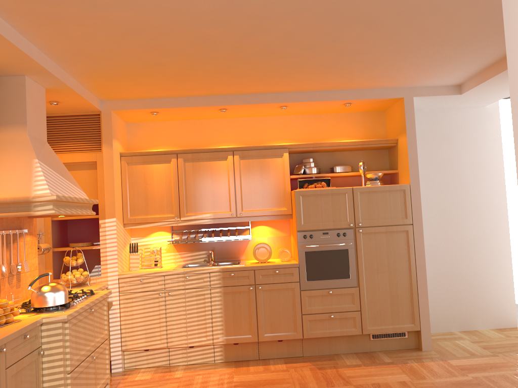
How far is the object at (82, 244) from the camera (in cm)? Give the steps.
Edges: (69, 245), (92, 244)
Physical span ≈ 24.2 cm
Span in pixels = √((92 - 69)² + (245 - 244)²) = 23 px
Focal length ≈ 450 px
Depth = focal length × physical span / span in pixels = 450 × 24.2 / 23 = 473.5 cm
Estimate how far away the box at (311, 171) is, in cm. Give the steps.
Edges: (303, 170), (320, 170)
Physical span ≈ 18.5 cm
Span in pixels = 320 - 303 = 17 px
Depth = focal length × physical span / span in pixels = 450 × 18.5 / 17 = 489.7 cm
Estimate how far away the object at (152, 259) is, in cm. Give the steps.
Edges: (151, 247), (151, 268)
Physical span ≈ 23.0 cm
Span in pixels = 268 - 247 = 21 px
Depth = focal length × physical span / span in pixels = 450 × 23.0 / 21 = 492.9 cm
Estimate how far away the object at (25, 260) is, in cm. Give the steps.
Edges: (24, 229), (26, 272)
Physical span ≈ 34.5 cm
Span in pixels = √((26 - 24)² + (272 - 229)²) = 43 px
Depth = focal length × physical span / span in pixels = 450 × 34.5 / 43 = 361.0 cm
